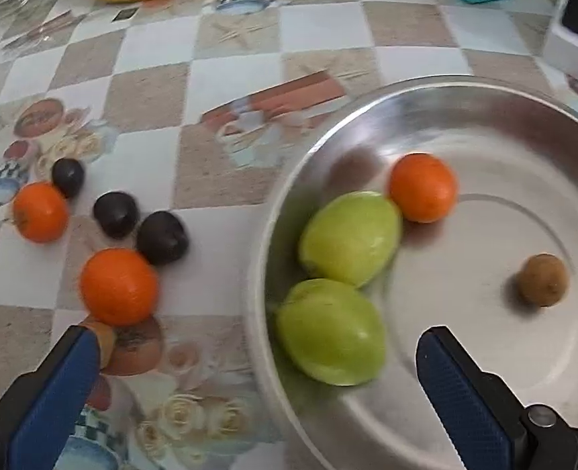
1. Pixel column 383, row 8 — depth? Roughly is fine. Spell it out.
twenty-nine centimetres
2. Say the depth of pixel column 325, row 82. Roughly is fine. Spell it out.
twenty-six centimetres
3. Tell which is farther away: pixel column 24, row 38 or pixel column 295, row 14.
pixel column 24, row 38
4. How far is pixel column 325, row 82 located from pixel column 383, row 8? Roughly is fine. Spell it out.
ten centimetres
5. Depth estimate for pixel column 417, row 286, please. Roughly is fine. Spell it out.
twenty centimetres
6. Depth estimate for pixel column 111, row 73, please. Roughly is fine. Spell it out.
twenty-nine centimetres
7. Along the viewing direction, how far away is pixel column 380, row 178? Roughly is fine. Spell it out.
twenty-two centimetres
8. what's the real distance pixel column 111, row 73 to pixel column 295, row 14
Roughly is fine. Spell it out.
fifteen centimetres
